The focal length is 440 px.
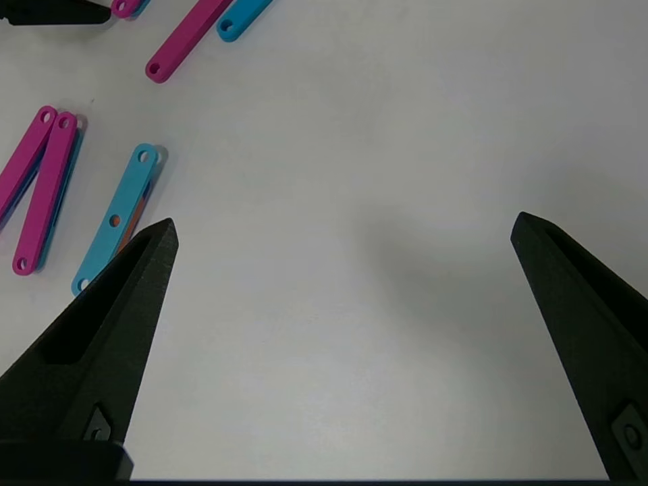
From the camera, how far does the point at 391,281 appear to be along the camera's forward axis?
263mm

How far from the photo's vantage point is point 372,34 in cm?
29.6

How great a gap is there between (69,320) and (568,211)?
0.250 metres

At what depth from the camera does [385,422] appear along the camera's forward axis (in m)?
0.249

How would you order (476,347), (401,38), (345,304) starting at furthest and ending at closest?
(401,38)
(345,304)
(476,347)

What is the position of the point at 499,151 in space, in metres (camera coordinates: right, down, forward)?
(0.104, -0.054, 0.263)

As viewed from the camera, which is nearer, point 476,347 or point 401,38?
point 476,347

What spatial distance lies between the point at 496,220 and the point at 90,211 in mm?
285

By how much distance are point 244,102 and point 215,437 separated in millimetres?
225

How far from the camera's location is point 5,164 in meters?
0.355

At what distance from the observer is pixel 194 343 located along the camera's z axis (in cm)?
28.6

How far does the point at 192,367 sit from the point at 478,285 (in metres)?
0.186

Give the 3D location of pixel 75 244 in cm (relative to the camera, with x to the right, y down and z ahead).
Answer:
(-18.7, 0.1, 32.4)

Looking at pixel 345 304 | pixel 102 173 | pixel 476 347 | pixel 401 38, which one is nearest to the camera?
pixel 476 347

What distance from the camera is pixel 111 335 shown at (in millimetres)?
82

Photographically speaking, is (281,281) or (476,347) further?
(281,281)

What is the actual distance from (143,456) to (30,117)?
0.938 ft

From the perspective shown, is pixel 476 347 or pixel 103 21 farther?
pixel 103 21

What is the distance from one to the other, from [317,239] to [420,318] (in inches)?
3.10

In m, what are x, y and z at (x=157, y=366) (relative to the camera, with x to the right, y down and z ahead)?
(-0.111, 0.082, 0.289)

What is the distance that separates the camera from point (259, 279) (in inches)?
11.14

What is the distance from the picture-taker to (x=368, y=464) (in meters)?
0.247

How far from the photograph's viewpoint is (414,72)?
11.21 inches
